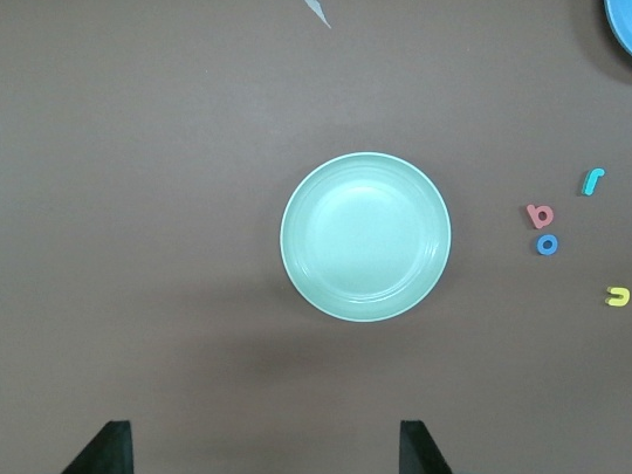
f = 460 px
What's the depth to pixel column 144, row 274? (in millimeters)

551 millimeters, roughly.

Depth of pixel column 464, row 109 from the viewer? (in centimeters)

I'd say 54.3 centimeters.

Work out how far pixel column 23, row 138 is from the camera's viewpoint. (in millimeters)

Estimated at 530 millimeters.

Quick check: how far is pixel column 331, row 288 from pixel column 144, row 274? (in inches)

Roughly 9.1 inches in a straight line.

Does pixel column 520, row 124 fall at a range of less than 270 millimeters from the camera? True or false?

False.

